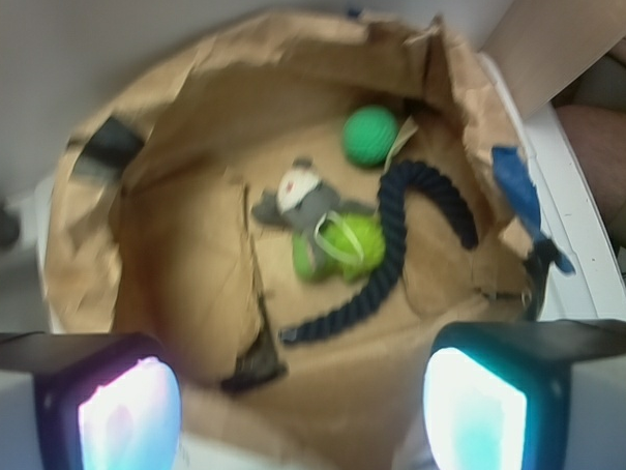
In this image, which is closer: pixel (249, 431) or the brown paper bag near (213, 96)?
pixel (249, 431)
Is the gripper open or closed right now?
The gripper is open, with its two fingers wide apart.
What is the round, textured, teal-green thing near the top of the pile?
A green ball
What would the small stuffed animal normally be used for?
It is normally used as a soft toy to play with or cuddle.
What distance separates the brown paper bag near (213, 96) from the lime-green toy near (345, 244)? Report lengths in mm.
135
